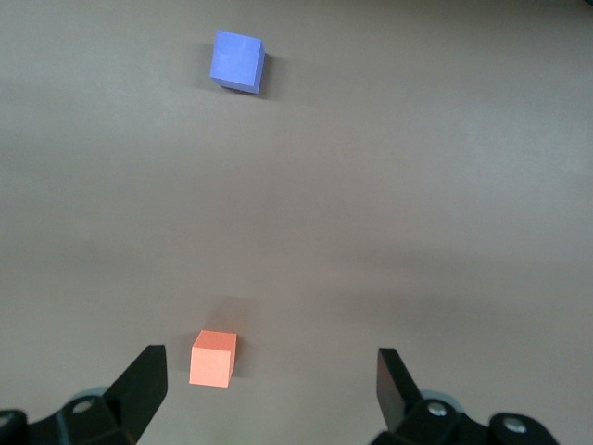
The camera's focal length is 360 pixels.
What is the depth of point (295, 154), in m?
0.552
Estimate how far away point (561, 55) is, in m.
0.531
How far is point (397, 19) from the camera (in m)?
0.519
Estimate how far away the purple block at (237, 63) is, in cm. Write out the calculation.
Physical span ≈ 7.2 cm
Edges: (232, 89), (243, 35)
Span in pixels = sqrt((243 - 232)^2 + (89 - 35)^2) = 55 px
Distance = focal length * physical span / span in pixels = 360 * 7.2 / 55 = 47.1 cm
